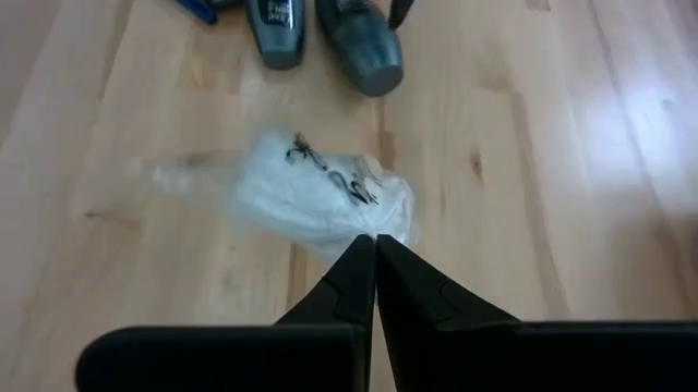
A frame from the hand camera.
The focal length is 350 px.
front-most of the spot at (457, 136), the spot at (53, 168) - the spot at (53, 168)
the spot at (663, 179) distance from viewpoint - 10.9 in
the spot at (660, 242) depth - 10.1 in
